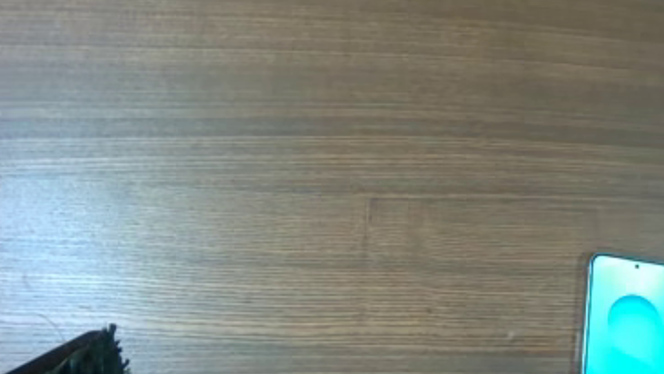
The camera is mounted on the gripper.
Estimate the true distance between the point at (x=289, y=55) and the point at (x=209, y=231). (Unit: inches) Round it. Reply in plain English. Taking depth into account, the point at (x=289, y=55) and the point at (x=209, y=231) are 6 inches apart.
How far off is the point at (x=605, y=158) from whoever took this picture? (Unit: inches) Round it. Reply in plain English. The z-distance from the camera to the point at (x=605, y=158) is 17 inches.
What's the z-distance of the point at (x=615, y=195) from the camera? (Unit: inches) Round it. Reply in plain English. In camera coordinates, the point at (x=615, y=195) has a depth of 17 inches.
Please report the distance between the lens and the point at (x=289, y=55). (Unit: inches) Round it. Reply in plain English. The point at (x=289, y=55) sits 18 inches from the camera.
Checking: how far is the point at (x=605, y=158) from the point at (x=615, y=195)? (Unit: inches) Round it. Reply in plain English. The point at (x=605, y=158) and the point at (x=615, y=195) sit about 1 inch from each other.
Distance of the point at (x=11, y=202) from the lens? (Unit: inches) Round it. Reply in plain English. The point at (x=11, y=202) appears at a camera distance of 17 inches.
